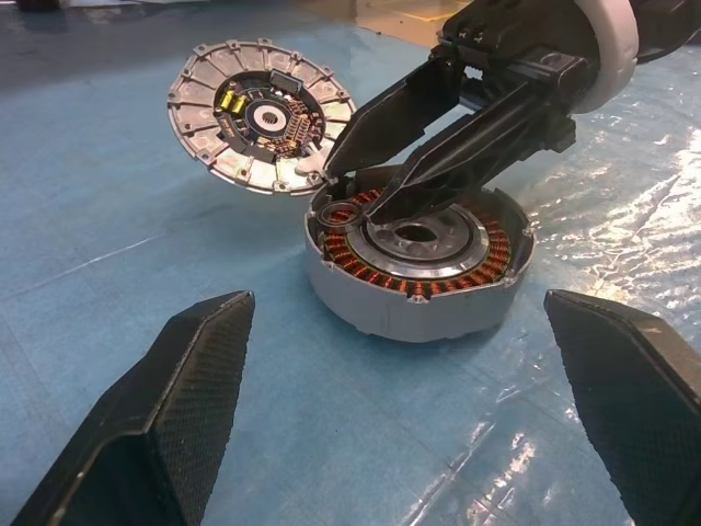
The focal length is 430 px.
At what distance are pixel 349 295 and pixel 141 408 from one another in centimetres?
10.1

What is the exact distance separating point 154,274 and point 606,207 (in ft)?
0.835

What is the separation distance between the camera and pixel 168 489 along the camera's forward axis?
6.2cm

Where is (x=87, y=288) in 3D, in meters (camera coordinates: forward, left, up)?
(0.197, 0.121, -0.011)

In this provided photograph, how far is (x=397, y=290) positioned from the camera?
6.10 inches

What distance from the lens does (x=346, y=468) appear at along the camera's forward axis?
0.137 metres

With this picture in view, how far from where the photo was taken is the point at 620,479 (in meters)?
0.075

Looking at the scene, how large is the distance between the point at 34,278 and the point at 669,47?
0.294 m

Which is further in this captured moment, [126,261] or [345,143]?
[126,261]

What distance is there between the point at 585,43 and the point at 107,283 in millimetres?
221

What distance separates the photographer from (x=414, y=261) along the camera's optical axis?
16.4cm

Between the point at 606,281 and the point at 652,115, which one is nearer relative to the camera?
the point at 606,281

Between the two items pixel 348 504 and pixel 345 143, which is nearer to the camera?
pixel 348 504

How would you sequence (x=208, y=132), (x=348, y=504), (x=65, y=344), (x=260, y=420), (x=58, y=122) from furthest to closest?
(x=58, y=122) → (x=208, y=132) → (x=65, y=344) → (x=260, y=420) → (x=348, y=504)

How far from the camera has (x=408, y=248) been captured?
6.61 inches

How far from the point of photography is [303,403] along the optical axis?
0.154 metres

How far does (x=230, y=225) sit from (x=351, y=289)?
10.6 cm

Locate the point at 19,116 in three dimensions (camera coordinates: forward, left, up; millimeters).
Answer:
(343, 267, 119)

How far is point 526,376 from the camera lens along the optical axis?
16.6cm

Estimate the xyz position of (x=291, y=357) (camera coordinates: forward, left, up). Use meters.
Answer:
(0.169, 0.023, -0.037)

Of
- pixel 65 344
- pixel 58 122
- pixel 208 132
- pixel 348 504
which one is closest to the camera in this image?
pixel 348 504

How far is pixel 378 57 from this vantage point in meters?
0.475

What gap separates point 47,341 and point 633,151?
1.233 feet
